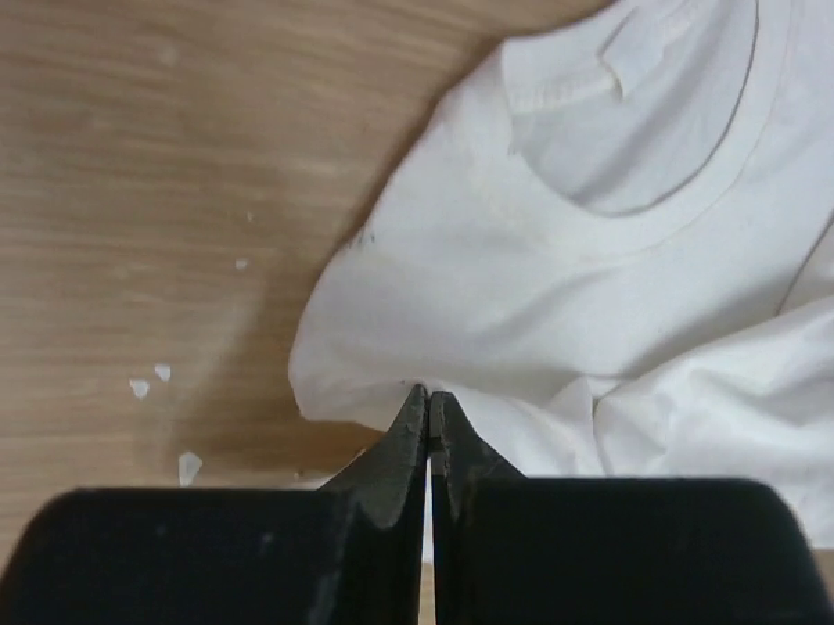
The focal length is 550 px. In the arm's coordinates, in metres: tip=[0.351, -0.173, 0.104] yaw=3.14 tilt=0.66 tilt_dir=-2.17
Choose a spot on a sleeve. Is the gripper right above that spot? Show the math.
Sleeve: at (777, 405)
Going straight down, the gripper lands at: (346, 312)
Gap right in the image ≈ 0.252 m
Gap up in the image ≈ -0.082 m
Image right, in the arm's axes = (cos(yaw), sin(yaw)) = (cos(3.14), sin(3.14)) = (-1.000, 0.002)
Image up, in the arm's axes = (-sin(yaw), cos(yaw)) = (-0.002, -1.000)
Move = gap right * image right + gap up * image up = 0.252 * (-1.000, 0.002) + (-0.082) * (-0.002, -1.000) = (-0.252, 0.083) m
Goal = tip + move = (0.351, -0.173) + (-0.252, 0.083) = (0.099, -0.090) m
Distance to move = sqrt((-0.252)^2 + 0.083^2) = 0.265 m
Lined up (within 0.02 m)? 0.265 >= 0.02, so no
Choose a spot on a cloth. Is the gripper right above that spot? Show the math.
Cloth: at (624, 248)
Going straight down, the gripper lands at: (346, 312)
Gap right in the image ≈ 0.142 m
Gap up in the image ≈ 0.017 m
Image right, in the arm's axes = (cos(yaw), sin(yaw)) = (cos(3.14), sin(3.14)) = (-1.000, 0.002)
Image up, in the arm's axes = (-sin(yaw), cos(yaw)) = (-0.002, -1.000)
Move = gap right * image right + gap up * image up = 0.142 * (-1.000, 0.002) + 0.017 * (-0.002, -1.000) = (-0.142, -0.017) m
Goal = tip + move = (0.351, -0.173) + (-0.142, -0.017) = (0.209, -0.190) m
Distance to move = sqrt((-0.142)^2 + (-0.017)^2) = 0.143 m
Lined up (within 0.02 m)? 0.143 >= 0.02, so no
